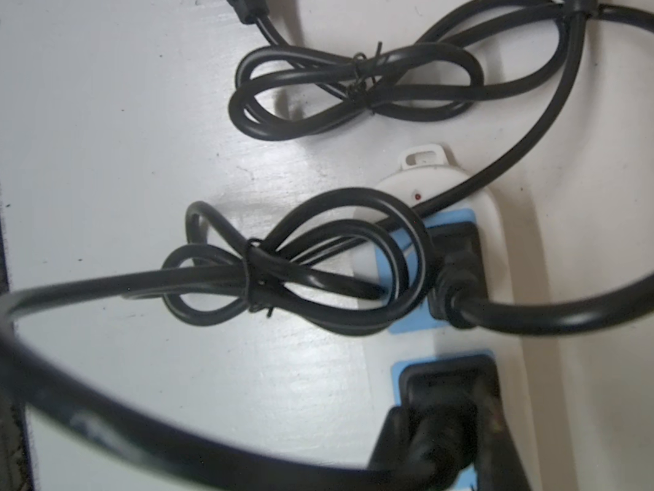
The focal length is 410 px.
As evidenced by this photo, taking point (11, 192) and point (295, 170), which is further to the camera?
point (11, 192)

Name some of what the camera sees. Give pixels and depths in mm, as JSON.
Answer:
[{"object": "power strip", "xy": [480, 231], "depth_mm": 120}, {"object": "black plug", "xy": [441, 397], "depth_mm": 98}]

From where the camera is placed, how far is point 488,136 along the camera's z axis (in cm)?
13.8

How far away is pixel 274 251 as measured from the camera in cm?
13.9

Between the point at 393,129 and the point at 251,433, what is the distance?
0.413 ft

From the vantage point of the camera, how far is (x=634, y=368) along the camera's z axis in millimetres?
134

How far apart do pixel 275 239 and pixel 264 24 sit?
0.236 feet

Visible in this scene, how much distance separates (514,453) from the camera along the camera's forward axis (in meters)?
0.07

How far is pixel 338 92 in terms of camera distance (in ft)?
0.47

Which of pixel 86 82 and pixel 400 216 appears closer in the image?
pixel 400 216

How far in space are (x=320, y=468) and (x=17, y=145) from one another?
0.20m

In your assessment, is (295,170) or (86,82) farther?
(86,82)

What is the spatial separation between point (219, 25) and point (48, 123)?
0.270 feet

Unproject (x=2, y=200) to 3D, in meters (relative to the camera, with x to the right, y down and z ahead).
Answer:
(-0.129, -0.020, 0.210)

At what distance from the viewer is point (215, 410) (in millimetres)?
189

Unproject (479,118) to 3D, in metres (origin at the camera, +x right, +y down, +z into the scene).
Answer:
(0.055, -0.043, 0.138)

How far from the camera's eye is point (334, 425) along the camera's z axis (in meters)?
0.17

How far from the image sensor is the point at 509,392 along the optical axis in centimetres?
12.0
